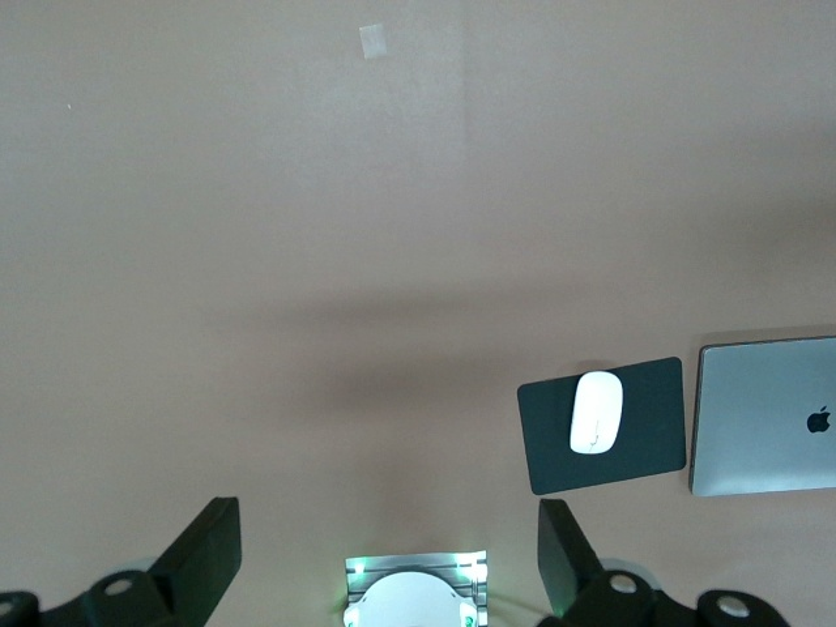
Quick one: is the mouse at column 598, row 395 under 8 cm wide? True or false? true
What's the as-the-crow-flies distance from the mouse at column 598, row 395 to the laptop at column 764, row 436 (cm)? 23.3 cm
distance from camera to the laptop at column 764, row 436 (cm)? 64.2 cm
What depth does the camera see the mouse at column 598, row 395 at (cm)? 61.5 cm
